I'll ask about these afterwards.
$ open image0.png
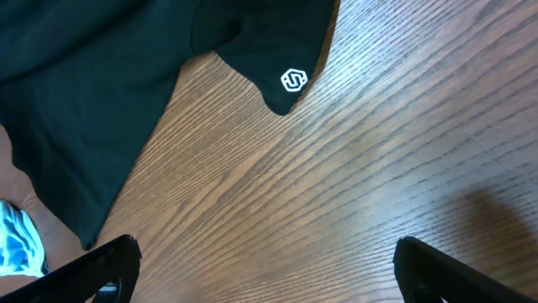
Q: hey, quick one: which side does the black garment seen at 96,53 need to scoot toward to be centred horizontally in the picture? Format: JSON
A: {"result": "right"}
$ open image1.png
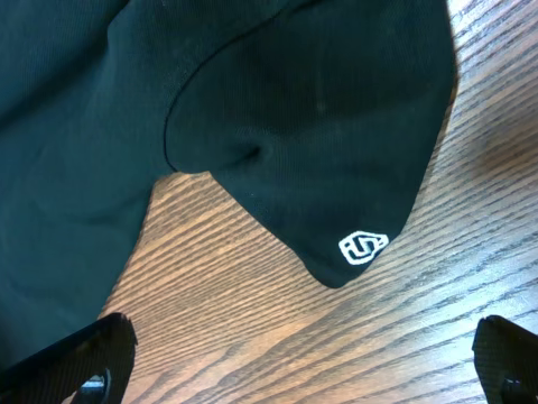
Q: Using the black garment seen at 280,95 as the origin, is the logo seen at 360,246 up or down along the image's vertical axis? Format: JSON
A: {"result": "down"}
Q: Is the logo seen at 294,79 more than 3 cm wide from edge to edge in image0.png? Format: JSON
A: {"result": false}
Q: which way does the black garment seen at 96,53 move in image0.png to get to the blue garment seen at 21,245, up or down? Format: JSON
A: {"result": "down"}
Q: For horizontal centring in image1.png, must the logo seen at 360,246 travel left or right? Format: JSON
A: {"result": "left"}
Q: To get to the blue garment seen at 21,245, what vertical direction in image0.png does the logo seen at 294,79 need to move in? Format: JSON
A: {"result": "down"}
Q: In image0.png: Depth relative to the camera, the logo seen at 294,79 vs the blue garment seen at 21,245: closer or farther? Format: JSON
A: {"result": "closer"}
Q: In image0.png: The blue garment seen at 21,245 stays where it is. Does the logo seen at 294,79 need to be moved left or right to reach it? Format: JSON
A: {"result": "left"}
